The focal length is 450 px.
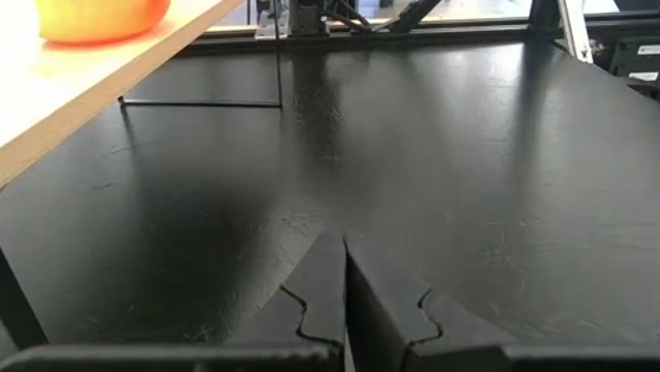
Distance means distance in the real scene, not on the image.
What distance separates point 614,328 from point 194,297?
0.786 ft

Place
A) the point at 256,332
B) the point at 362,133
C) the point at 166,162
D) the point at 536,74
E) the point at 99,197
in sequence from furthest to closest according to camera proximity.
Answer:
the point at 536,74 → the point at 362,133 → the point at 166,162 → the point at 99,197 → the point at 256,332

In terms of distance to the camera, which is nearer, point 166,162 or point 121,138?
point 166,162

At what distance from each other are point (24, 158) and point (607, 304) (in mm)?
300

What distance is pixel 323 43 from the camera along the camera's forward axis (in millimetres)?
693

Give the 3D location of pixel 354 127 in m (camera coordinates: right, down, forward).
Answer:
(0.024, -0.060, 0.460)

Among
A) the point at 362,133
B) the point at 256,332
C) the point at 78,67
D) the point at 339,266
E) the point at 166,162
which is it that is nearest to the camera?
the point at 256,332

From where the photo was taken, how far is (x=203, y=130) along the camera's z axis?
46.6 cm

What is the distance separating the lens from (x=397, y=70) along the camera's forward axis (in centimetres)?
59.5

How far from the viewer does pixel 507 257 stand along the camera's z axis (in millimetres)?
302

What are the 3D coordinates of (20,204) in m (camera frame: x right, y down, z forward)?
(-0.261, 0.015, 0.361)

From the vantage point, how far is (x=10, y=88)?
0.17 metres

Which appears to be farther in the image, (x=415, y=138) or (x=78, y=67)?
(x=415, y=138)

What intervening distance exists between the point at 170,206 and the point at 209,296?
0.11 m

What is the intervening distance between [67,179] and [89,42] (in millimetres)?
217

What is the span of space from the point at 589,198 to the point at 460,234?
11.4cm

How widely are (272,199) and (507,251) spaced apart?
17.5cm

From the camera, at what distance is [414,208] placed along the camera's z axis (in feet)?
1.14

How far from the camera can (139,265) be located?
0.30 meters

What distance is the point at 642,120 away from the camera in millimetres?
459

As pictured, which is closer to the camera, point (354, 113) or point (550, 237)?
point (550, 237)

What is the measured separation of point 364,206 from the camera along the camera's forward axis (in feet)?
1.15

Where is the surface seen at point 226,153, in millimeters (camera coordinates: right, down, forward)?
(-99, -30, 422)
